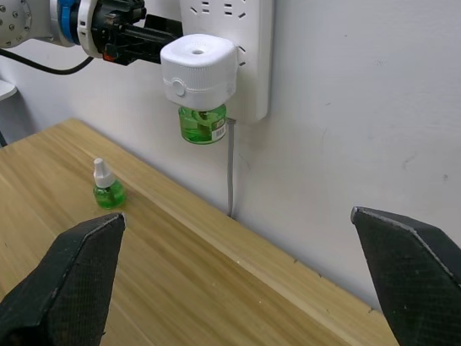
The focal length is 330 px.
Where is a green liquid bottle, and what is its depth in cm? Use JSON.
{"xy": [203, 128], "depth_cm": 30.1}
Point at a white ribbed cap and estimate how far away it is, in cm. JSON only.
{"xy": [199, 63], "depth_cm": 25.3}
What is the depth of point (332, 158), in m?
0.348
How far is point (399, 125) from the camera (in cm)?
28.4
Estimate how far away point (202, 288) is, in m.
0.417
